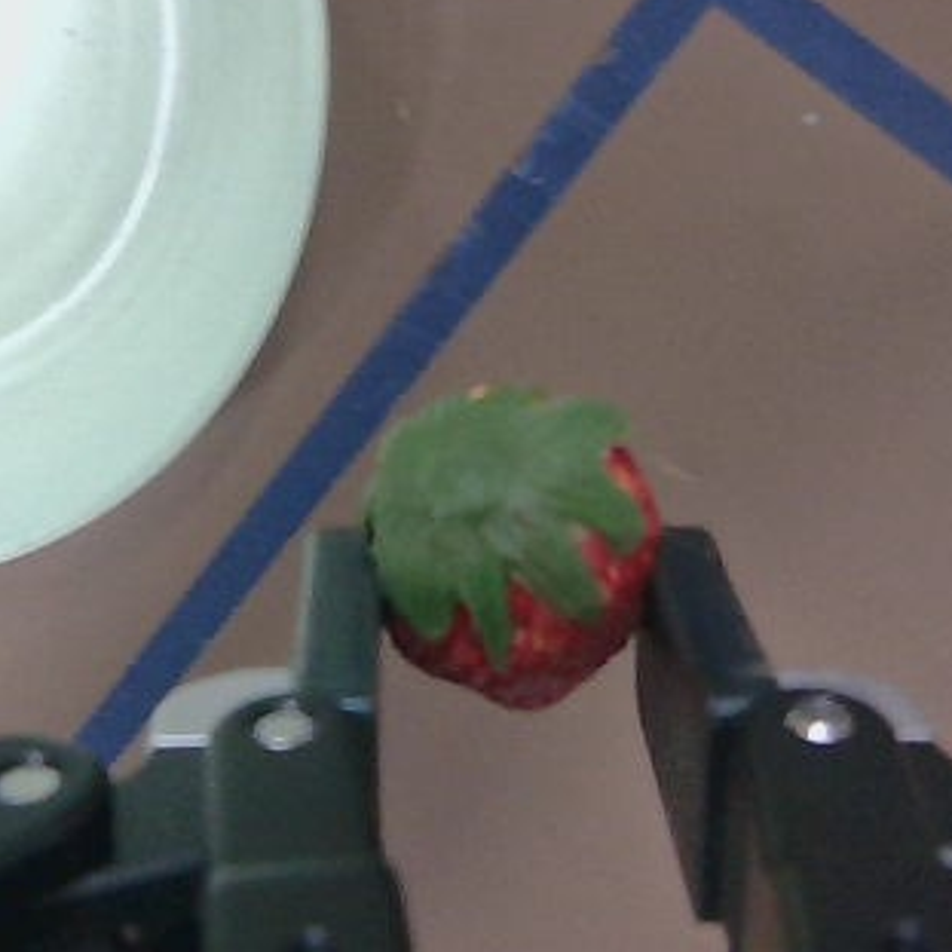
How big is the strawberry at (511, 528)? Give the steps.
Real span ≈ 3.1 cm
Endpoints: (486, 694), (532, 395)
Span in pixels = √((532 − 486)² + (694 − 395)²) = 303 px
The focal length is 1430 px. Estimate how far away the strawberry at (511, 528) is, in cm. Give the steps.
Depth = focal length × real span ÷ span in pixels = 1430 × 3.1 ÷ 303 = 14.6 cm
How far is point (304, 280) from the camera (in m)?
0.254
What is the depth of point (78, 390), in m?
0.249
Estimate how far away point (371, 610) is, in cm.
13.5
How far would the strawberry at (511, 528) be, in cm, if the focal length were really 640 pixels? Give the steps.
Depth = focal length × real span ÷ span in pixels = 640 × 3.1 ÷ 303 = 6.5 cm
